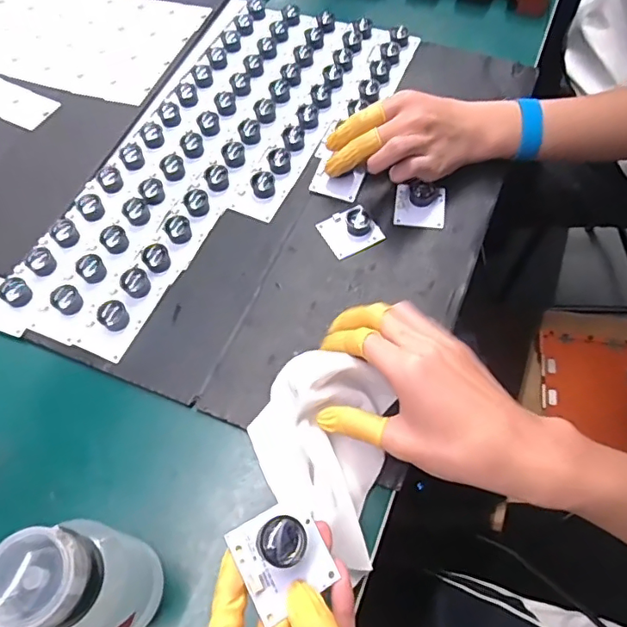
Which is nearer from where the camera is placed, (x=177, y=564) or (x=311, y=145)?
(x=177, y=564)

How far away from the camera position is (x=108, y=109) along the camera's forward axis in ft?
1.879

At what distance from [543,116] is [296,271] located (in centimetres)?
26.2

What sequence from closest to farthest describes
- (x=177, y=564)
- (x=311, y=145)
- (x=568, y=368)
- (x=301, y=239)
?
(x=177, y=564) → (x=301, y=239) → (x=311, y=145) → (x=568, y=368)

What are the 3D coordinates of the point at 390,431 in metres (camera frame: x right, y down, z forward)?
(0.048, 0.074, 0.330)

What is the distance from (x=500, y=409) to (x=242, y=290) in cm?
22.8

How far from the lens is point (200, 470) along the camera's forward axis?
0.375 meters

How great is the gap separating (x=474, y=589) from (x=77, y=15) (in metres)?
0.803

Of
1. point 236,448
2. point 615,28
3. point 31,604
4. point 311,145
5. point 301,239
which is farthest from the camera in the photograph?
point 615,28

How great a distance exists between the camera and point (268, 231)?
1.559 feet

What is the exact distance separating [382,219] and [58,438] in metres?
0.320

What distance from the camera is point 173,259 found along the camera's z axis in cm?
45.9

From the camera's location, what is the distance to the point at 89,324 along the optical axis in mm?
430

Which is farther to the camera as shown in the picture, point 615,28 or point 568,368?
point 568,368

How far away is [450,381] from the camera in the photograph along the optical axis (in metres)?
0.317

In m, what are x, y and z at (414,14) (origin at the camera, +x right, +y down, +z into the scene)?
(0.126, -0.371, 0.654)

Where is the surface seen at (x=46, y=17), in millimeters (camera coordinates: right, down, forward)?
(-331, -367, 654)

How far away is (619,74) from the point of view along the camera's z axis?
2.297 feet

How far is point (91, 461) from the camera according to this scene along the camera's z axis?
0.384 meters

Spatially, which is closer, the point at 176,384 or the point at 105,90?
the point at 176,384

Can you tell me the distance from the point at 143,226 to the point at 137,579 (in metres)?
0.294

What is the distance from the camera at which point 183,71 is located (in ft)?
1.905

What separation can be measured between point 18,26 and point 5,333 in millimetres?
443
